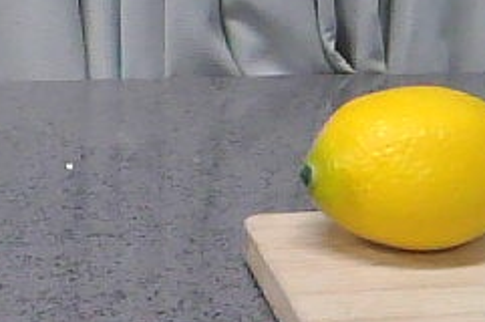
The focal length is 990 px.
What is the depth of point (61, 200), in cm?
50.4
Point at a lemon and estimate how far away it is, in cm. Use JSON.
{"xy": [417, 166], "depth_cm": 36.7}
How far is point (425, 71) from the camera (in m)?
0.781
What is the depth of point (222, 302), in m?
0.395
